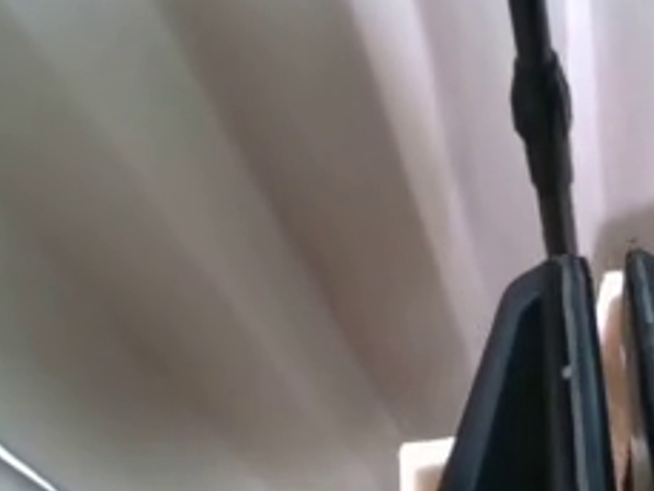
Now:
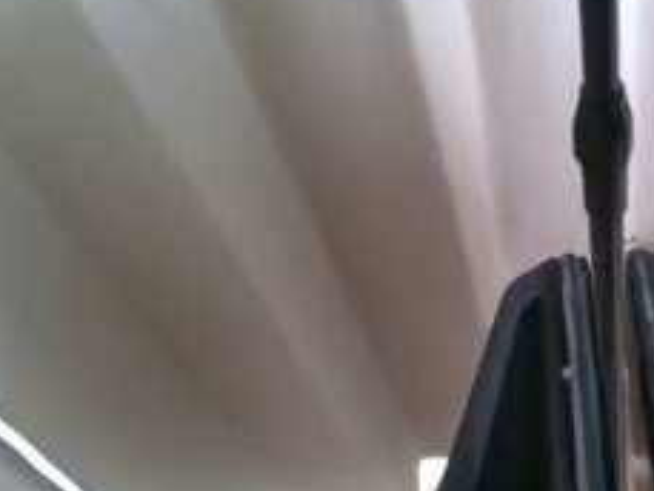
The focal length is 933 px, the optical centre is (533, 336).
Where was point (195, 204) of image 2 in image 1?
[152, 202]
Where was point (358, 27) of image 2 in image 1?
[303, 17]
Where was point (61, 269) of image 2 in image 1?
[23, 274]
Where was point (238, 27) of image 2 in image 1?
[182, 24]
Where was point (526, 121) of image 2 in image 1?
[481, 102]
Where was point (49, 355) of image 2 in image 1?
[18, 359]
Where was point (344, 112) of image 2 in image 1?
[295, 103]
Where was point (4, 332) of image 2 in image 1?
out of view
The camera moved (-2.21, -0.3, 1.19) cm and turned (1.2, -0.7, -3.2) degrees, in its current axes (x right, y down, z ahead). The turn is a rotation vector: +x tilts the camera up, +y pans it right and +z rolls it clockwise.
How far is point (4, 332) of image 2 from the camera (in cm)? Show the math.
In image 1: out of view, so can't triangulate
Estimated depth ~ 67.9 cm
